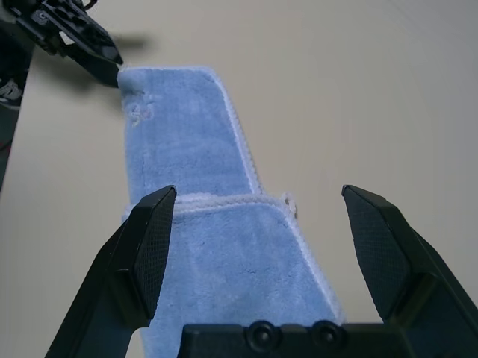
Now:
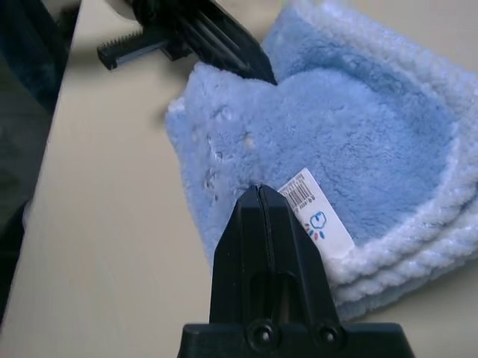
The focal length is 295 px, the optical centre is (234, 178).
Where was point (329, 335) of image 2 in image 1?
on the gripper
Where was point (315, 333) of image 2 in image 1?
on the gripper
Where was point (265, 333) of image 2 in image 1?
on the gripper
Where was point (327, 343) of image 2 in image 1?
on the gripper
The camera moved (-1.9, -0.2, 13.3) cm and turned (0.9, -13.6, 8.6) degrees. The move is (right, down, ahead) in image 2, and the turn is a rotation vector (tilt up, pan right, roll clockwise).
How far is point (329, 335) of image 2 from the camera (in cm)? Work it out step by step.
Same point in image 1: it moves with the camera, so can't triangulate
Depth by eye ≈ 6.3 cm
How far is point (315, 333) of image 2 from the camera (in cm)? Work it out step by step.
Same point in image 1: it moves with the camera, so can't triangulate
Depth by eye ≈ 6.2 cm
